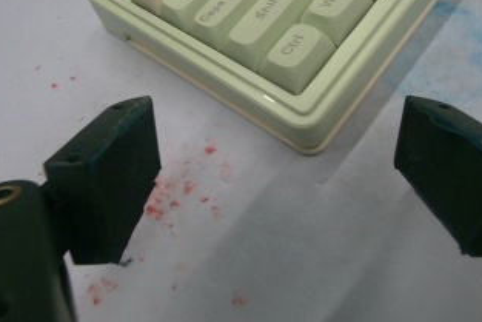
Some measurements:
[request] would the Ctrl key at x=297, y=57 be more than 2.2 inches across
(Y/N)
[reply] N
